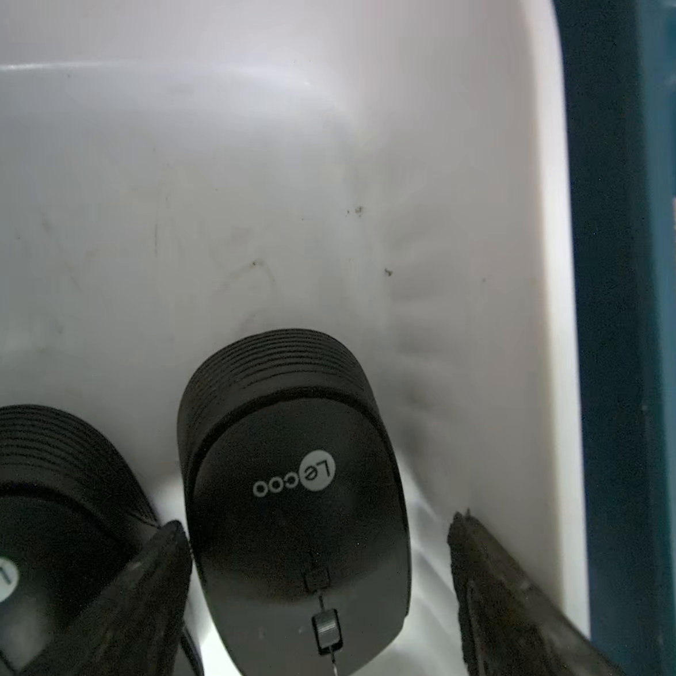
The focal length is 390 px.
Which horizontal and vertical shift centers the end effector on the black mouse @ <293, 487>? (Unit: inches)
left: 0.3 inches, up: 0.6 inches
